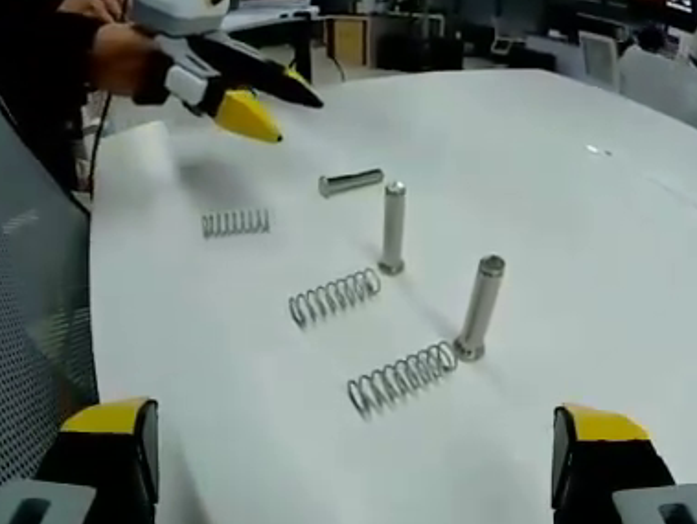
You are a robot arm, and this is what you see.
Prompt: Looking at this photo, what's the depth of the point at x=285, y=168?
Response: Close to 38.0 centimetres.

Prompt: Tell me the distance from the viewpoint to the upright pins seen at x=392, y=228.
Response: Its depth is about 22.8 centimetres.

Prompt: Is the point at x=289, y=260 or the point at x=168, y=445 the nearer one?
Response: Looks like the point at x=168, y=445.

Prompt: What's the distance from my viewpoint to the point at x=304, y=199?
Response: That's 32.5 centimetres.

